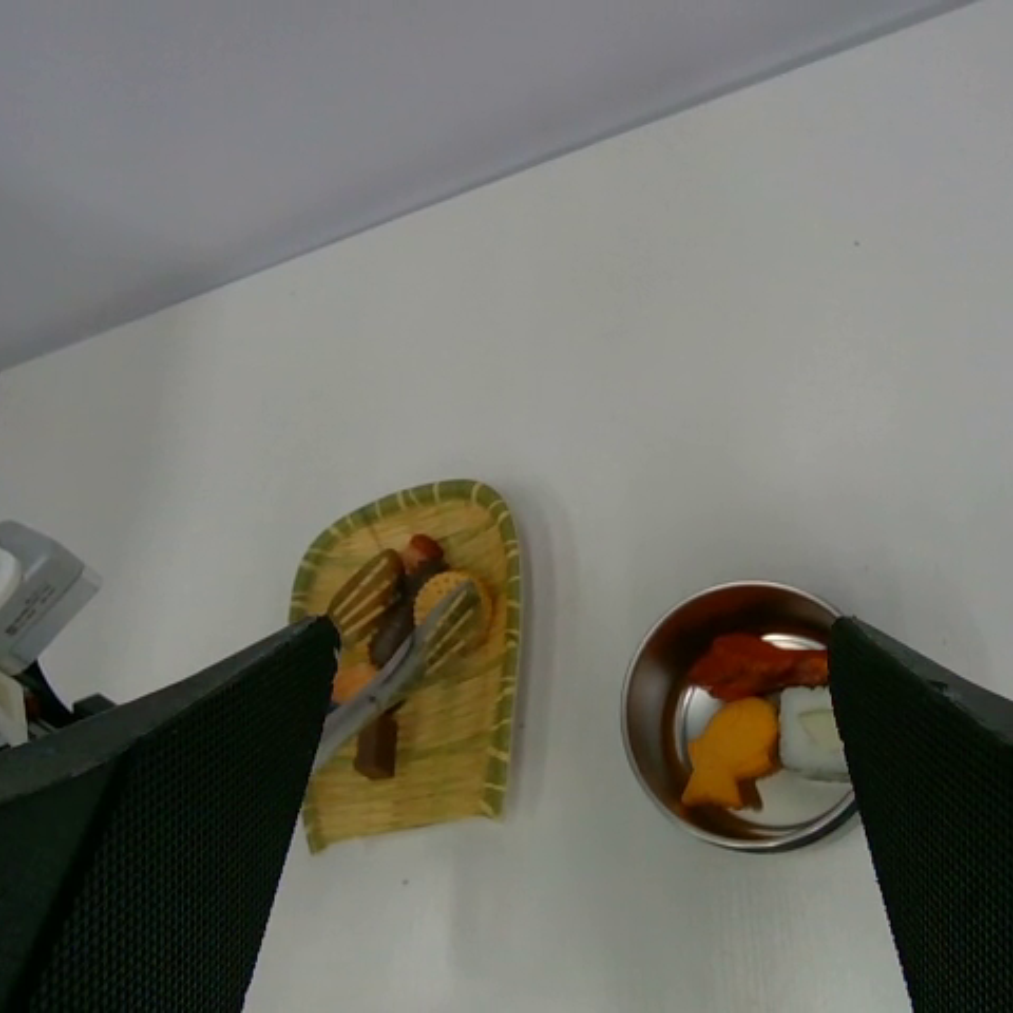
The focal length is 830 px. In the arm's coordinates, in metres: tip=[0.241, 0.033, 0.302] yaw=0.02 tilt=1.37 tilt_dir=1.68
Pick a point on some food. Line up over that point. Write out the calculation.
Food: at (733, 750)
Going straight down, the gripper lands at: (825, 816)
Gap right in the picture ≈ -0.037 m
Gap up in the picture ≈ 0.031 m
Picture right, in the arm's axes = (cos(yaw), sin(yaw)) = (cos(0.02), sin(0.02)) = (1.000, 0.020)
Picture up, in the arm's axes = (-sin(yaw), cos(yaw)) = (-0.020, 1.000)
Move = gap right × picture right + gap up × picture up = -0.037 × (1.000, 0.020) + 0.031 × (-0.020, 1.000) = (-0.038, 0.030) m
New position = tip + move = (0.241, 0.033) + (-0.038, 0.030) = (0.203, 0.063) m
Distance to move = √((-0.038)² + 0.030²) = 0.048 m
Lined up before the move (within 0.02 m)? 0.048 ≥ 0.02, so no
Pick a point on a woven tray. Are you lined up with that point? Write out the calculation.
Woven tray: at (456, 716)
Going straight down, the gripper lands at: (825, 816)
Gap right in the picture ≈ -0.198 m
Gap up in the picture ≈ 0.064 m
Picture right, in the arm's axes = (cos(yaw), sin(yaw)) = (cos(0.02), sin(0.02)) = (1.000, 0.020)
Picture up, in the arm's axes = (-sin(yaw), cos(yaw)) = (-0.020, 1.000)
Move = gap right × picture right + gap up × picture up = -0.198 × (1.000, 0.020) + 0.064 × (-0.020, 1.000) = (-0.199, 0.060) m
New position = tip + move = (0.241, 0.033) + (-0.199, 0.060) = (0.042, 0.093) m
Distance to move = √((-0.199)² + 0.060²) = 0.208 m
Lined up (within 0.02 m)? 0.208 ≥ 0.02, so no
